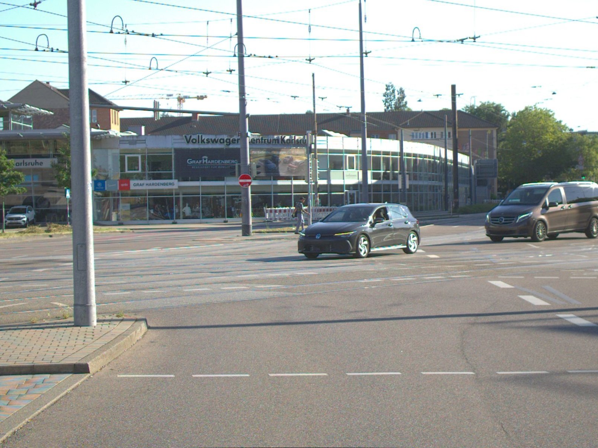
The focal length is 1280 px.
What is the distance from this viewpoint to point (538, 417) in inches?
374

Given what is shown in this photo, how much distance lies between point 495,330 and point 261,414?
7032mm

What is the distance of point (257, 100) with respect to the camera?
5616 cm

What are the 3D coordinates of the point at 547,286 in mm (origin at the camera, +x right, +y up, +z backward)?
(4359, -1093, -22484)

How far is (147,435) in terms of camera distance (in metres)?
8.55

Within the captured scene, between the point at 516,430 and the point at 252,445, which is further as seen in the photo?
the point at 516,430

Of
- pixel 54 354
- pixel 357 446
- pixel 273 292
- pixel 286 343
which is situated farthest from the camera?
pixel 273 292

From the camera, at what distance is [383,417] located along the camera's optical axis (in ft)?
31.2

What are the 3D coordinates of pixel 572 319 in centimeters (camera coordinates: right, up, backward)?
(371, -128, -1743)

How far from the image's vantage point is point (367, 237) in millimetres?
33783

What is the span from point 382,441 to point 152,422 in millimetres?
1723

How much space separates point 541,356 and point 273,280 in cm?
1208

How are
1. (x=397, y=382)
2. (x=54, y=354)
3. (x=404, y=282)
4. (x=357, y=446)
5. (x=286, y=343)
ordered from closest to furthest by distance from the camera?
(x=357, y=446) → (x=397, y=382) → (x=54, y=354) → (x=286, y=343) → (x=404, y=282)

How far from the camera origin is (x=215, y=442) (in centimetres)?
840

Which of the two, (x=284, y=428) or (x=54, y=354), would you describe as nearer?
(x=284, y=428)

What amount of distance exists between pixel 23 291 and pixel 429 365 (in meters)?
12.1

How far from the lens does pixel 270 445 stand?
8.33 m

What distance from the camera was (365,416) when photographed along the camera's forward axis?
31.1ft

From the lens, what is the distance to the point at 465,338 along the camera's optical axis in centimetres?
1513

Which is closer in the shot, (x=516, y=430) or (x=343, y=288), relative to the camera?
(x=516, y=430)

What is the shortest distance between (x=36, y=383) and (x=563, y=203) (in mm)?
33485

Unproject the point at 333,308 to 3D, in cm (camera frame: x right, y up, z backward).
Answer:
(51, -123, -1869)

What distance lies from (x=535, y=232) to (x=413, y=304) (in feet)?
76.3
